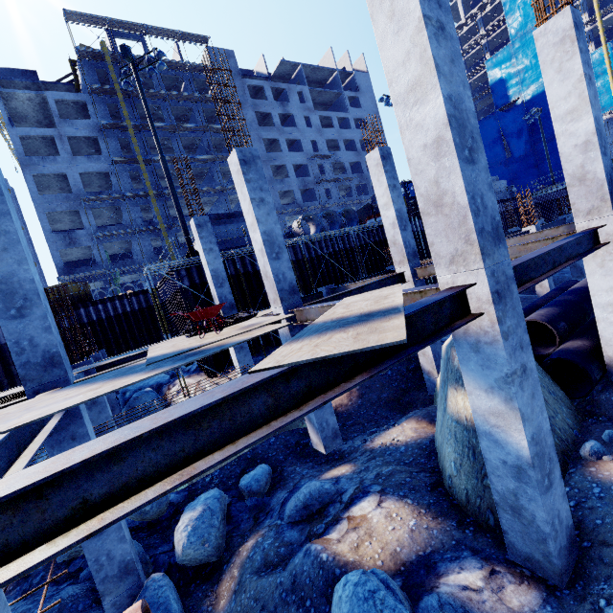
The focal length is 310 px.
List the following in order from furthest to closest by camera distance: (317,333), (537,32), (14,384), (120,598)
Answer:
(14,384) → (537,32) → (120,598) → (317,333)

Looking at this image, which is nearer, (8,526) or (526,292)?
(8,526)

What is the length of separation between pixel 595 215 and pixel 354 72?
65.9 meters

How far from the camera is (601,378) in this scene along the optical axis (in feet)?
22.2

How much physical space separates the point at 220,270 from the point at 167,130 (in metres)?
36.4

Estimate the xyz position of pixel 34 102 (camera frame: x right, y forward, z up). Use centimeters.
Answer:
(-2946, 3325, 2218)

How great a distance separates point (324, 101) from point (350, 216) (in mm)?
45068

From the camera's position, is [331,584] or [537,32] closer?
[331,584]

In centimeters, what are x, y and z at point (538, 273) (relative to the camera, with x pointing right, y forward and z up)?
(356, 470, 51)

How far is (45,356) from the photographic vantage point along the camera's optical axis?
5234mm

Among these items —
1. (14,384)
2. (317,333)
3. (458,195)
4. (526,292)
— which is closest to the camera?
(317,333)

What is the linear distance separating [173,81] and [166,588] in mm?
52715

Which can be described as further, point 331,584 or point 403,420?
point 403,420

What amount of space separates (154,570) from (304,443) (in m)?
4.83

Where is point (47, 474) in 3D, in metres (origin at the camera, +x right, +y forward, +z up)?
(-1.26, 1.49, -0.82)

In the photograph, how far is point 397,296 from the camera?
4.15m

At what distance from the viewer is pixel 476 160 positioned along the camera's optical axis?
3.52 metres

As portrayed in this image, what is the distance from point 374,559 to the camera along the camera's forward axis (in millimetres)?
4711

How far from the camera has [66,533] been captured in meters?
1.58

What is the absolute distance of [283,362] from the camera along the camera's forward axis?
227 cm

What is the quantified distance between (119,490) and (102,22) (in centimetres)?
5243

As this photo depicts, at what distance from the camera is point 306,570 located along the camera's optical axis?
4.74 metres

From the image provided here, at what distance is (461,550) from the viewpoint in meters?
4.62
